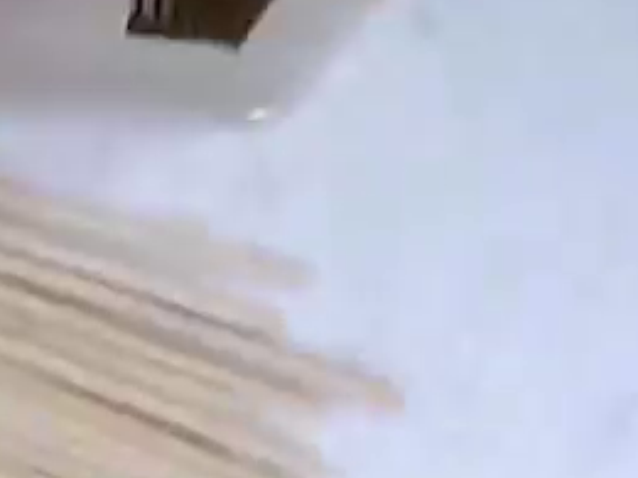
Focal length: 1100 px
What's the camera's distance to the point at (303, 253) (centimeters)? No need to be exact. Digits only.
27
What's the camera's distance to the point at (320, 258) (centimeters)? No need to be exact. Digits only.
27
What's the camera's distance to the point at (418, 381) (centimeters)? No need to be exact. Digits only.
27
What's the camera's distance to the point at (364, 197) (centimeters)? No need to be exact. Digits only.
27
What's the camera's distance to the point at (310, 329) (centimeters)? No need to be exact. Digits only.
27
